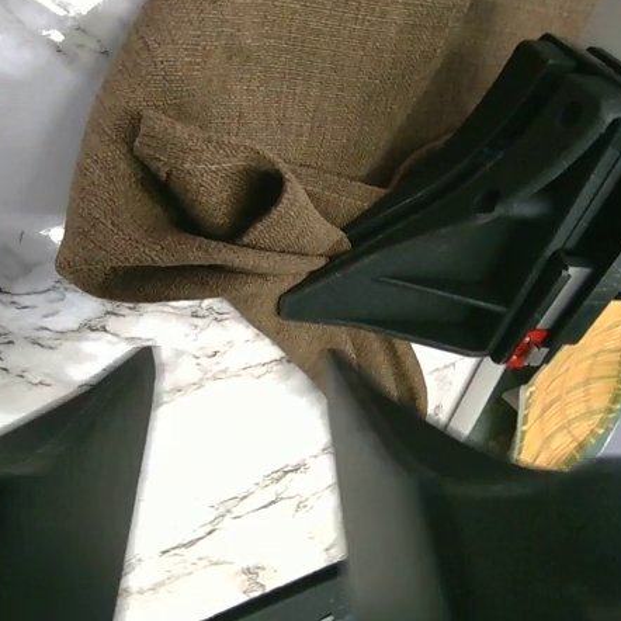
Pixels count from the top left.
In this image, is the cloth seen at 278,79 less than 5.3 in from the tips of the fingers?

yes

